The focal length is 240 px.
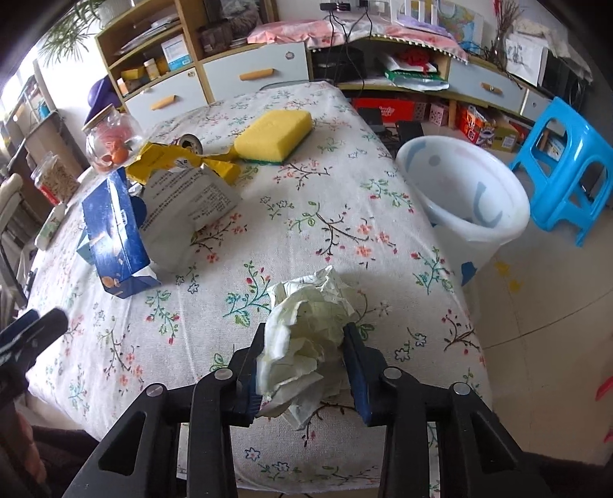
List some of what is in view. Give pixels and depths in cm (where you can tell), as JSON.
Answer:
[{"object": "yellow sponge", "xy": [274, 134], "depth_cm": 22.0}, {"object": "white bin", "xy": [479, 230], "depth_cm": 18.2}, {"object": "blue stool", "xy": [566, 161]}, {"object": "white paper bag", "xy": [188, 203], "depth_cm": 17.0}, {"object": "crumpled white paper wad", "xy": [307, 329], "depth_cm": 9.5}, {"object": "yellow wrapper", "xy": [164, 161], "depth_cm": 19.9}]

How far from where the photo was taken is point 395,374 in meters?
0.075

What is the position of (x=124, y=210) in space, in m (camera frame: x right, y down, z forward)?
(-0.142, -0.046, 0.138)

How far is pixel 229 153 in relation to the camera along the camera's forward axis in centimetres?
23.3

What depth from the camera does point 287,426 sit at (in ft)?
0.365

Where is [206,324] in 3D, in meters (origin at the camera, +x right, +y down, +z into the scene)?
(-0.072, 0.039, 0.153)

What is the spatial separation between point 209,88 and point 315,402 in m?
0.977

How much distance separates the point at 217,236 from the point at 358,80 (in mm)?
864

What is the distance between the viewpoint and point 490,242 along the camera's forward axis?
0.610ft

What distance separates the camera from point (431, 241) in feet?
0.547

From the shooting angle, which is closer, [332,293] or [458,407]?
[458,407]

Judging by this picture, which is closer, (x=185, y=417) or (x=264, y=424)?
(x=185, y=417)

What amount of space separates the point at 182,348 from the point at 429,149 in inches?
14.83

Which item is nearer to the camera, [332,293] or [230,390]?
[230,390]

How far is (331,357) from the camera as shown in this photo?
0.340 feet

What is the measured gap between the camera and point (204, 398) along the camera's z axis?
62 millimetres

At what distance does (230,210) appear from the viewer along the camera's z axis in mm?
208

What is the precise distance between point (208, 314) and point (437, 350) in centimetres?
15.5
